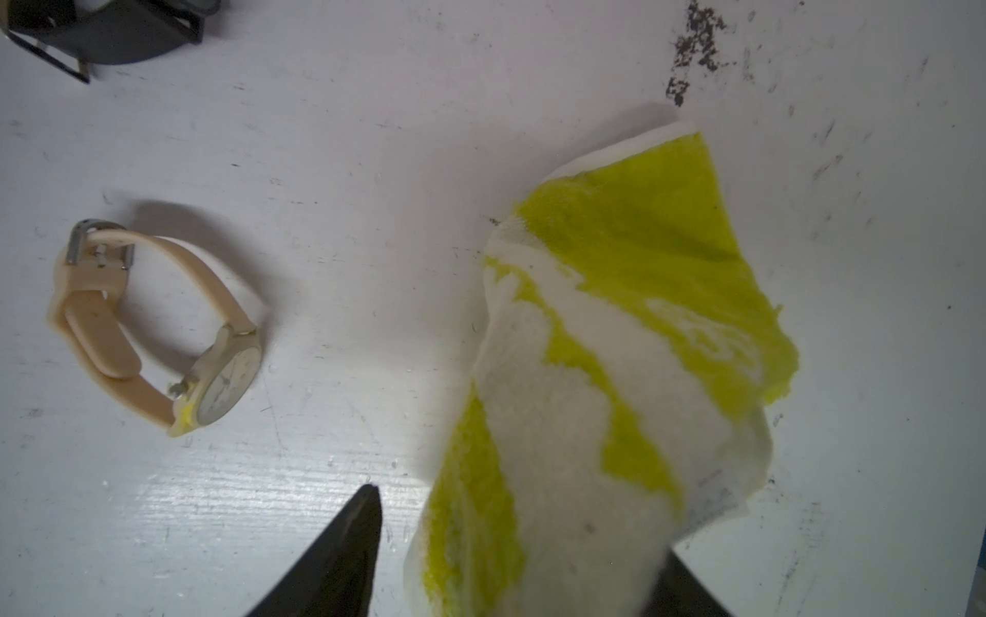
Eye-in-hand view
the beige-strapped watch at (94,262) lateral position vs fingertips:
Left 13.8 cm
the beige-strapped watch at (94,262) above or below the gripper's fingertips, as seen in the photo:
Above
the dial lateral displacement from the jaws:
Left 9.4 cm
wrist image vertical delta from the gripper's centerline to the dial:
Up 0.9 cm
